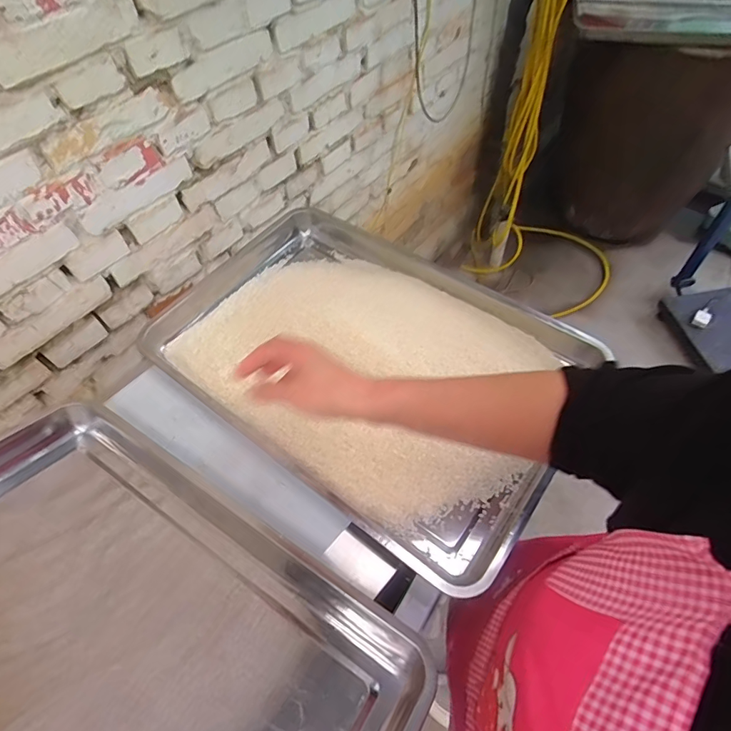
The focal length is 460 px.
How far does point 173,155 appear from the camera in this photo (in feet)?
2.877

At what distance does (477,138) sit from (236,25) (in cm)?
113.0

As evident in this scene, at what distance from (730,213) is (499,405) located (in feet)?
7.598

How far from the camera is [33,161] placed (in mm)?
713

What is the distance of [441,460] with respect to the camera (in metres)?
0.579

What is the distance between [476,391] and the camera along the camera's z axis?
1.358ft

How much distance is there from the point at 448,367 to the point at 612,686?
0.441m

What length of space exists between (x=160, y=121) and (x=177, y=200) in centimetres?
14.9

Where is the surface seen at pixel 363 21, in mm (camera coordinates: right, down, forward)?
(-4, -813, 1080)

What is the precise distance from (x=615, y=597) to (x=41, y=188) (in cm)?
92.1

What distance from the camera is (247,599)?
511 mm

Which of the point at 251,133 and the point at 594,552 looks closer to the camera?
the point at 594,552

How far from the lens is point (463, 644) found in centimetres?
60.4

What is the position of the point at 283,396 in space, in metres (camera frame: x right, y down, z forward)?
(-0.076, 0.029, 0.426)

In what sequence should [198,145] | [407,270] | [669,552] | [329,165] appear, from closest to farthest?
[669,552] → [407,270] → [198,145] → [329,165]

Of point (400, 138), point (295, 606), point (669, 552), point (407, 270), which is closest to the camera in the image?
point (669, 552)

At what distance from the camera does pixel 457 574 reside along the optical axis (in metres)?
0.522

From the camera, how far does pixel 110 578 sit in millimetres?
511

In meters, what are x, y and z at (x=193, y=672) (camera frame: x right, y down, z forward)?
(-0.172, 0.306, 0.456)

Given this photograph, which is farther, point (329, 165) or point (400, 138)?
point (400, 138)

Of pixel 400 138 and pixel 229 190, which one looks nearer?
pixel 229 190

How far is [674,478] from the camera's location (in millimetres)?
354

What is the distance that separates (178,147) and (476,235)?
4.694 ft
